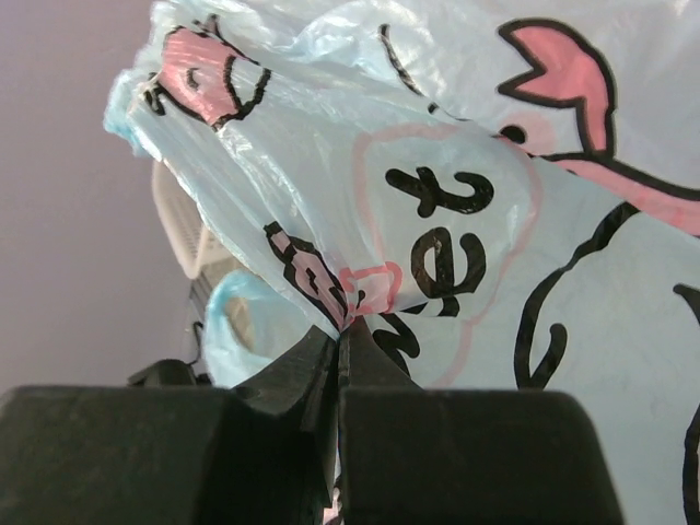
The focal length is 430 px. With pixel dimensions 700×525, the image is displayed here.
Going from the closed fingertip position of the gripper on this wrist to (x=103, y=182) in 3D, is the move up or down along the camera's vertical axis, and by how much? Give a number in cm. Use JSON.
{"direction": "up", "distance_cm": 14.2}

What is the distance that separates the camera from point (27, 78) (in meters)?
0.569

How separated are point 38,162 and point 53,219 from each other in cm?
9.0

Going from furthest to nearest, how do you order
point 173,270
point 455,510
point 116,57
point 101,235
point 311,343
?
point 173,270
point 101,235
point 116,57
point 311,343
point 455,510

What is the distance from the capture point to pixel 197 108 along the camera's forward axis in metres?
0.160

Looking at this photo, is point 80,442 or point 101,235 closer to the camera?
point 80,442

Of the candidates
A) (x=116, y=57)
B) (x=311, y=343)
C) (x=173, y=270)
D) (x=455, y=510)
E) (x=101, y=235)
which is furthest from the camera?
(x=173, y=270)

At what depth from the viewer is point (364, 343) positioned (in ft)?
0.345

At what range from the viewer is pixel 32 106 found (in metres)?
0.585

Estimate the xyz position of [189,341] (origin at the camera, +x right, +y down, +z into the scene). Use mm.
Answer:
(-350, 169, 888)

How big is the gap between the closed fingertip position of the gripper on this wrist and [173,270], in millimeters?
744

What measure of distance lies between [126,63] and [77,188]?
8.05 inches

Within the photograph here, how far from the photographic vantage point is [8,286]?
0.668 meters

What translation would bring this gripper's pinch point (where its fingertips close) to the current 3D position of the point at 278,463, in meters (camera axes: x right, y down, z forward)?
(-0.005, 0.007, -0.097)

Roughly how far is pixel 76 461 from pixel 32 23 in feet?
2.387

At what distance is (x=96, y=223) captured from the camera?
0.698 meters

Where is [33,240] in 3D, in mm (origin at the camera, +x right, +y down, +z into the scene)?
(-503, -31, 658)

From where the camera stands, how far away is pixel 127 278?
76.8cm

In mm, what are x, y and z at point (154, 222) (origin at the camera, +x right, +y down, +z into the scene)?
(-356, -66, 748)

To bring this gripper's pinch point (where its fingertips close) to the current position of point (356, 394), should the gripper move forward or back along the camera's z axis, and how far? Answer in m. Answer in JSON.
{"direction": "back", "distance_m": 0.115}

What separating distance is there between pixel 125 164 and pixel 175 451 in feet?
2.497

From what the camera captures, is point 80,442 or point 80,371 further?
point 80,371

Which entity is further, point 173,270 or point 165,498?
point 173,270

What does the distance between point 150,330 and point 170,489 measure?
2.994 ft

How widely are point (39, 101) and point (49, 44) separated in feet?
0.252

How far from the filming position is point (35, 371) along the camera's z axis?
2.469ft

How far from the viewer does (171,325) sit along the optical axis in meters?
0.862
